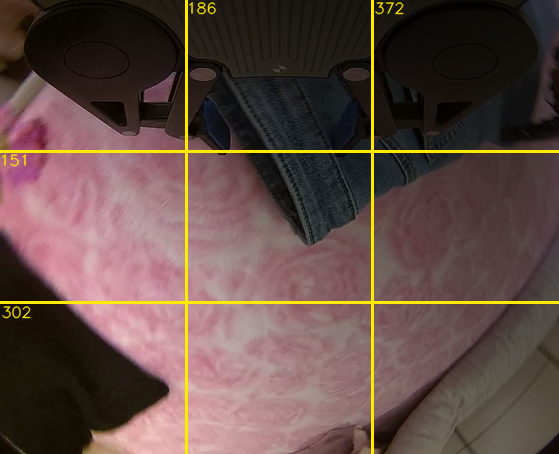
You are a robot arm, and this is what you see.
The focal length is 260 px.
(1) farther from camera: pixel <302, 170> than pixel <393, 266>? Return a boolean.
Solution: false
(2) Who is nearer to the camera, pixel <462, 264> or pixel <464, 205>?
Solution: pixel <464, 205>
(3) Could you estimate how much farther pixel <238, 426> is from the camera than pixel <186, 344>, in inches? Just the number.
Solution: 3.4
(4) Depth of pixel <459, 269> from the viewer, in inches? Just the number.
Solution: 12.4
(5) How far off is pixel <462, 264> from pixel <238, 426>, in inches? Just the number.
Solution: 17.0
